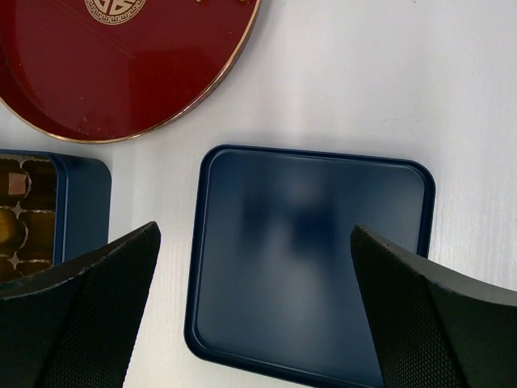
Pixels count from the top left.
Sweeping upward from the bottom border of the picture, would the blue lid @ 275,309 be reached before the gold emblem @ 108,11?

yes

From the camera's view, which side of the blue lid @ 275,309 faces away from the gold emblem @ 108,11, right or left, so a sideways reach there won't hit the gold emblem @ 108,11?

right

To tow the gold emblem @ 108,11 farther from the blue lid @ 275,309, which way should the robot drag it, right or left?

left

